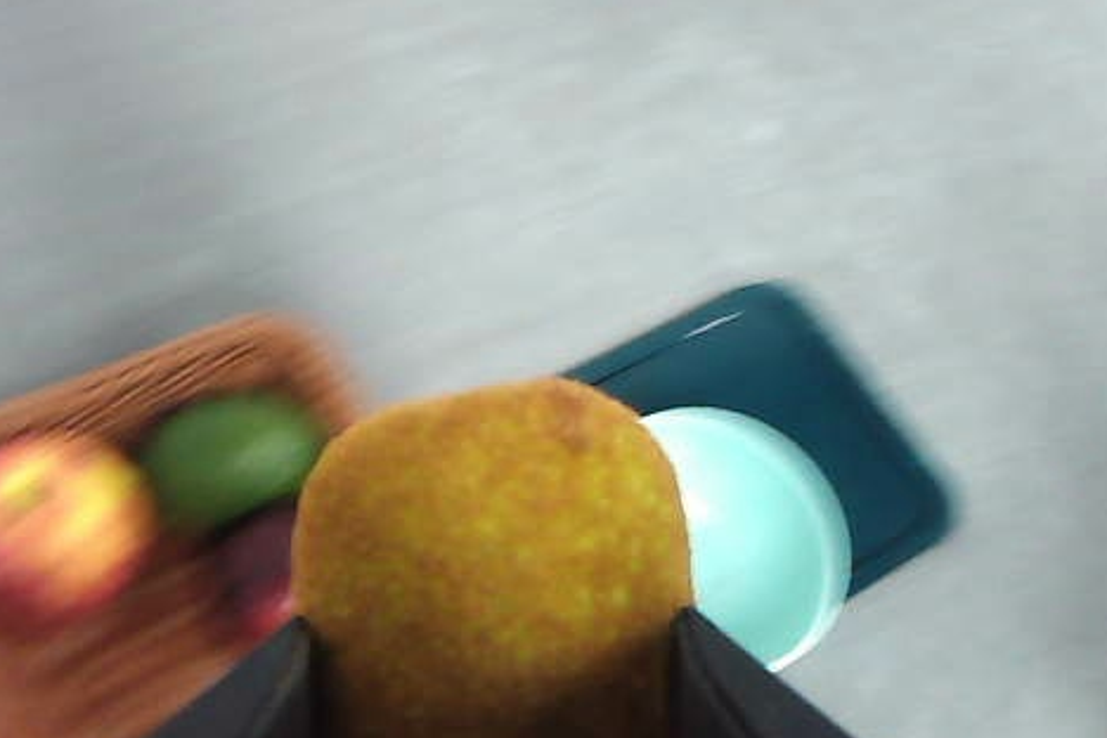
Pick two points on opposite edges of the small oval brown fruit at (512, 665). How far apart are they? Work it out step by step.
True span ~ 3.7 cm
Edge pixels: (320, 665), (665, 665)
Span in the image = 665 - 320 = 345 px
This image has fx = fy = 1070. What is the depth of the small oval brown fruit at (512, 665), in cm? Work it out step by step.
Distance = focal length * true span / span in the image = 1070 * 3.7 / 345 = 11.5 cm
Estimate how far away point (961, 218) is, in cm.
63.2
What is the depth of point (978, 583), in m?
0.536
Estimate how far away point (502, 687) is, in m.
0.107
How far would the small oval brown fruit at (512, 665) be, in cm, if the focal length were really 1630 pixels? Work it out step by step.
Distance = focal length * true span / span in the image = 1630 * 3.7 / 345 = 17.5 cm
